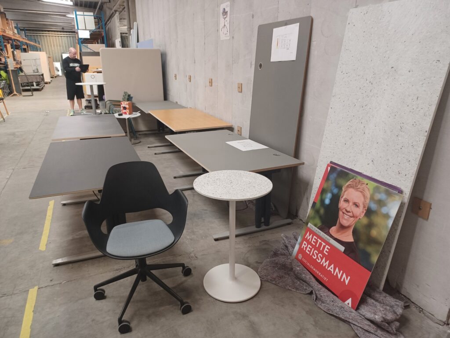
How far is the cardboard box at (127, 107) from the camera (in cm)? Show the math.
Opposite edges: (126, 101), (126, 114)
Real span: about 25.3 cm
Span in the image = 114 - 101 = 13 px
Focal length: about 320 px
Depth = focal length * real span / span in the image = 320 * 25.3 / 13 = 622.8 cm
